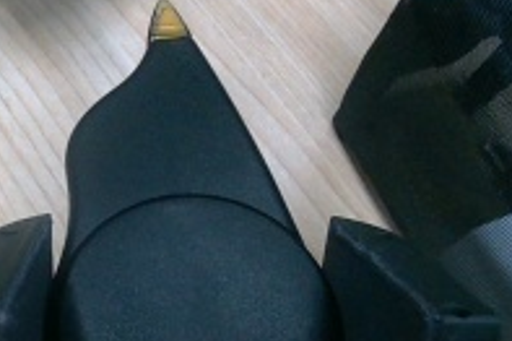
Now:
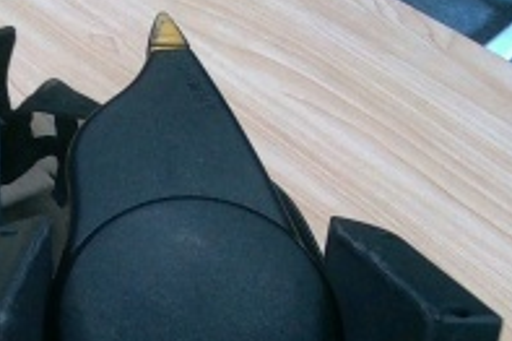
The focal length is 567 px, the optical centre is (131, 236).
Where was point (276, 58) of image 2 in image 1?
out of view
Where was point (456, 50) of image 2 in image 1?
out of view
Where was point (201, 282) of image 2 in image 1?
moved
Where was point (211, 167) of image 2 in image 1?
moved
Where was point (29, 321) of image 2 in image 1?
on the gripper
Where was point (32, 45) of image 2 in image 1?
out of view
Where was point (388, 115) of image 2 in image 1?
out of view
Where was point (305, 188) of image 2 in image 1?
out of view
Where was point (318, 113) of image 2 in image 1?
out of view
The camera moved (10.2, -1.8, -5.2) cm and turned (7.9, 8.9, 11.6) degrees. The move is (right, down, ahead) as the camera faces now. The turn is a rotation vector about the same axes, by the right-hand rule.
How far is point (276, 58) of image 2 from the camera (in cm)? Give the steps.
Same point in image 1: out of view, so can't triangulate
Estimated depth ~ 33.0 cm
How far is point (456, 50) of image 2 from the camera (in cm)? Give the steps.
Same point in image 1: out of view, so can't triangulate
Estimated depth ~ 35.5 cm
